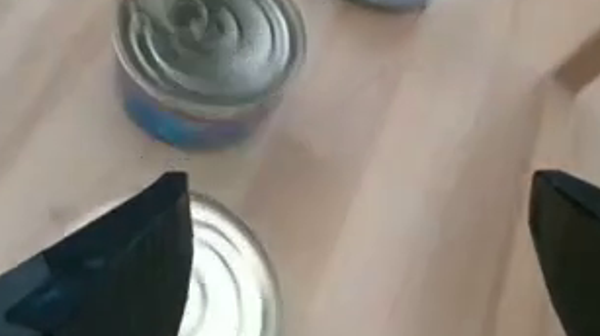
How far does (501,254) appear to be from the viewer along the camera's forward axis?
0.313 meters

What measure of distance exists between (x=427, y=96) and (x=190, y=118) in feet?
0.458

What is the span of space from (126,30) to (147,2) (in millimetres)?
17

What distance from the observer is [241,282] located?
23.1 centimetres

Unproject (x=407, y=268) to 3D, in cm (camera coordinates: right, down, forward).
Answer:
(4.9, 4.5, 29.7)

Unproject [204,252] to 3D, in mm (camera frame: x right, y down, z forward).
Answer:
(-34, 30, 232)

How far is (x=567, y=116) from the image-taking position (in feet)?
1.186

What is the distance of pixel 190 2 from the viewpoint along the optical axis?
0.886 ft

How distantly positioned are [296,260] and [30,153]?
122 mm

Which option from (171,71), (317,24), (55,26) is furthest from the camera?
(317,24)

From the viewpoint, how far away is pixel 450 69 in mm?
351

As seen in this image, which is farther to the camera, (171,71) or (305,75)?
(305,75)

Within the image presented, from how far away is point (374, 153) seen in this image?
0.316m

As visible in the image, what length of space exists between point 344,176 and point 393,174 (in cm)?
2.6

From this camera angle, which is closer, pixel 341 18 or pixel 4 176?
pixel 4 176

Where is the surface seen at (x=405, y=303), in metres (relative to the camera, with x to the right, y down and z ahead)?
(0.047, 0.059, 0.290)

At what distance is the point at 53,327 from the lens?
6.3 cm

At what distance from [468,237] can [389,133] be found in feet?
0.206

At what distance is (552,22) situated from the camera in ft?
1.276

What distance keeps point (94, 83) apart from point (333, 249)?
5.21 inches

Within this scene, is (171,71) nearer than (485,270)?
Yes

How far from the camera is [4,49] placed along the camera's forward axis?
28.2 cm

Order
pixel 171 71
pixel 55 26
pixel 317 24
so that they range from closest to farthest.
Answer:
1. pixel 171 71
2. pixel 55 26
3. pixel 317 24
